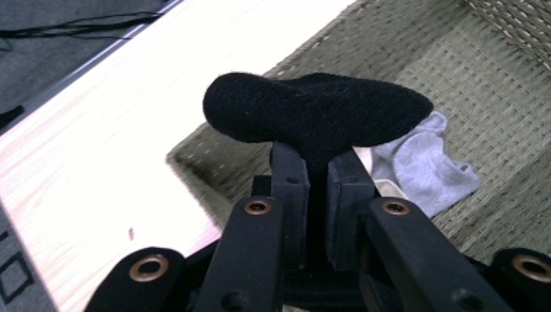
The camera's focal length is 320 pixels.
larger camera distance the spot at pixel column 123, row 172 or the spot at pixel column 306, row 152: spot at pixel column 123, row 172
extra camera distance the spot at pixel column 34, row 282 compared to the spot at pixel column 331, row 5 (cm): 61
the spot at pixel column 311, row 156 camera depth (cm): 10
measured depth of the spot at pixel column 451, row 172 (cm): 30
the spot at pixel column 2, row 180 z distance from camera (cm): 41
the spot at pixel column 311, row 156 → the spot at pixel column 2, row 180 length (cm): 47
